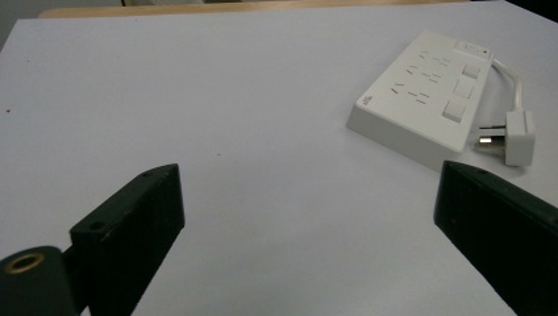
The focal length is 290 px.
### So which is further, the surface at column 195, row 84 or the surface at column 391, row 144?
Looking at the surface at column 195, row 84 and the surface at column 391, row 144, the one further back is the surface at column 195, row 84.

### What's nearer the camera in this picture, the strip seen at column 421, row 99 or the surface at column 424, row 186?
For the strip seen at column 421, row 99 versus the surface at column 424, row 186, closer to the camera is the surface at column 424, row 186.

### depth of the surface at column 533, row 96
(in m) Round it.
The image puts the surface at column 533, row 96 at a depth of 0.31 m.

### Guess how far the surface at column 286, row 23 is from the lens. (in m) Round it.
The surface at column 286, row 23 lies at roughly 0.39 m from the camera.

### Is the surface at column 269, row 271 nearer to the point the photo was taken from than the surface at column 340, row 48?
Yes.

